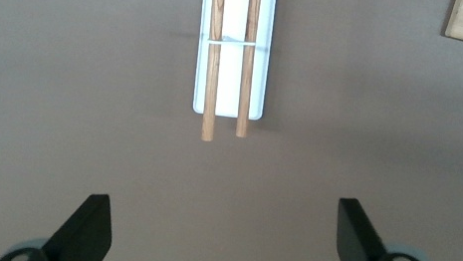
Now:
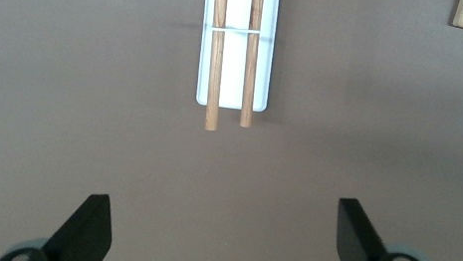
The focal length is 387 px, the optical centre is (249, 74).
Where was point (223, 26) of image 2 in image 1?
[219, 39]
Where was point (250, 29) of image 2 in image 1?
[246, 41]
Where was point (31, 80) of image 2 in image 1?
[29, 88]
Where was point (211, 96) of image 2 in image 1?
[207, 107]
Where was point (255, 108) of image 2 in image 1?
[251, 117]
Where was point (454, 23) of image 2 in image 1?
[446, 33]
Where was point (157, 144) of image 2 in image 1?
[155, 152]
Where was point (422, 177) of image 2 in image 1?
[415, 184]
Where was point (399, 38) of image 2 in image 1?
[393, 48]
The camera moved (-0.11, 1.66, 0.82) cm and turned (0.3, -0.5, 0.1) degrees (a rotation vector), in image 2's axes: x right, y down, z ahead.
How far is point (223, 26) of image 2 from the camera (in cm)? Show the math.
Match in image 1: (219, 39)
Lens distortion: small
Corrected for the turn = (219, 39) rotated by (-0.3, 0.5, -0.1) degrees = (222, 41)
Shift in y = 41 - 26 = 15 px
Pixels from centre = 41 - 74 = -33 px
Depth = (focal length * move down - pixels from centre * move ahead) / shift = (387 * 1.66 - (-33) * 0.82) / 15 = (642.42 - (-27.06)) / 15 = 669.48 / 15 = 44.6 cm
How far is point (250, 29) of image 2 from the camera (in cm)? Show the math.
Match in image 1: (246, 41)
Lens distortion: small
Corrected for the turn = (246, 41) rotated by (-0.3, 0.5, -0.1) degrees = (249, 43)
Shift in y = 43 - 29 = 14 px
Pixels from centre = 43 - 74 = -31 px
Depth = (focal length * move down - pixels from centre * move ahead) / shift = (387 * 1.66 - (-31) * 0.82) / 14 = (642.42 - (-25.42)) / 14 = 667.84 / 14 = 47.7 cm
